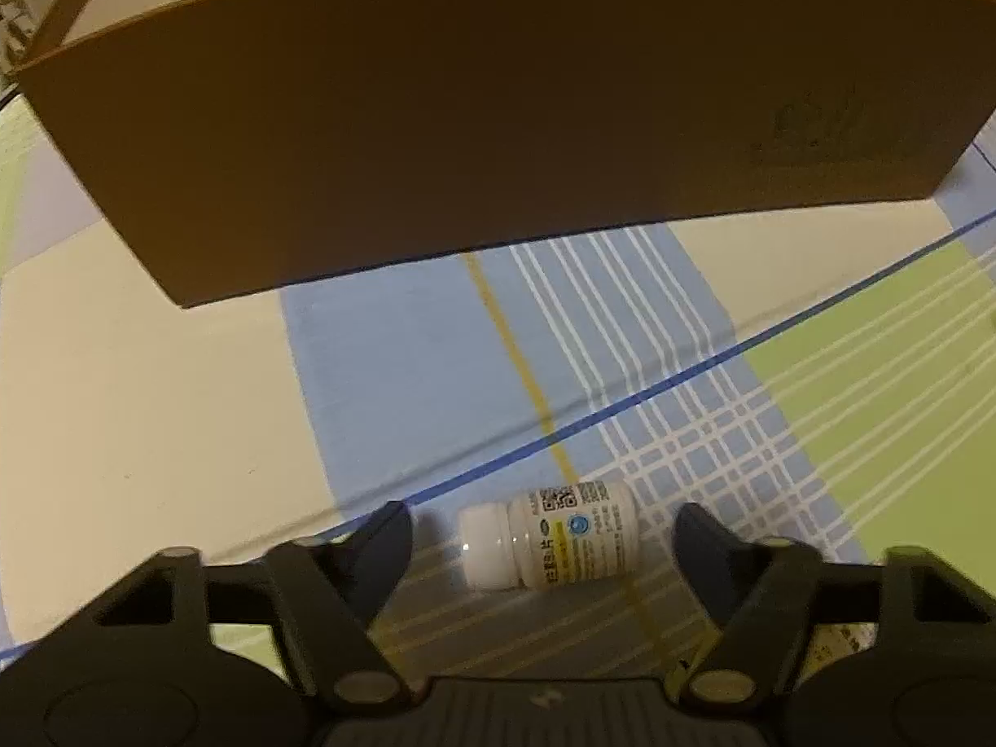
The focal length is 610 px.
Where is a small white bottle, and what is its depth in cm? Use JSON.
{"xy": [559, 534], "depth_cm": 15.3}
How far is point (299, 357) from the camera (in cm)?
19.5
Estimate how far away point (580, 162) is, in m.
0.186
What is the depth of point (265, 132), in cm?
14.1
